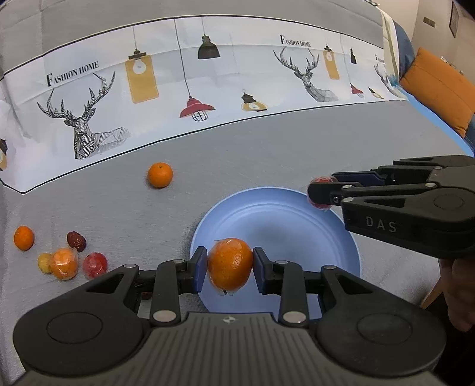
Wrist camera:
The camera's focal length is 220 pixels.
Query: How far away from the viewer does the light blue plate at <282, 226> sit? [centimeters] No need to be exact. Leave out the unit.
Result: 28
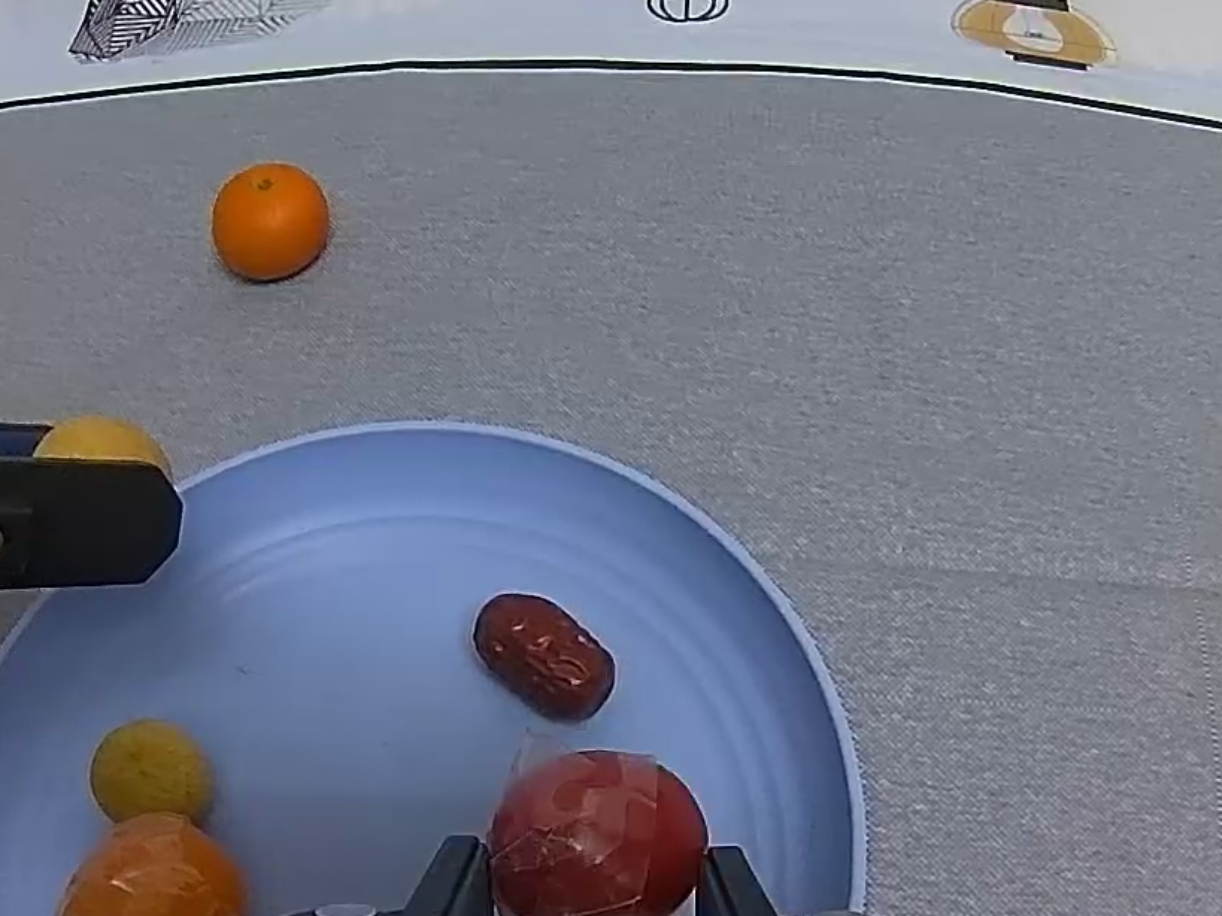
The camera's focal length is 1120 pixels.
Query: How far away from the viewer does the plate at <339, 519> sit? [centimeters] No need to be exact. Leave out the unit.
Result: 27
